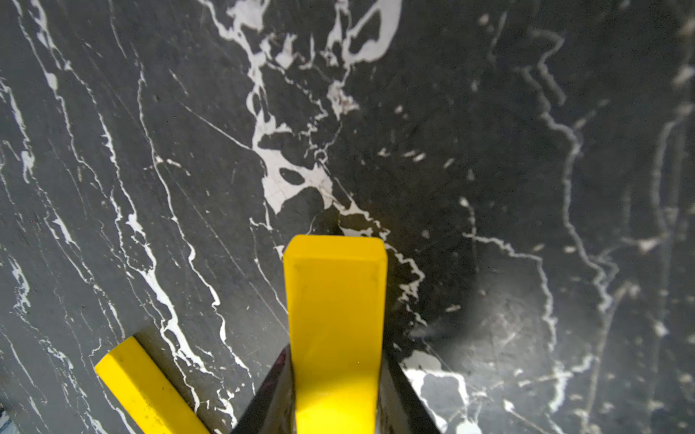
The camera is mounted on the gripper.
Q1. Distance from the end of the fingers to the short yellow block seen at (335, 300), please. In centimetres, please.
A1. 4.1

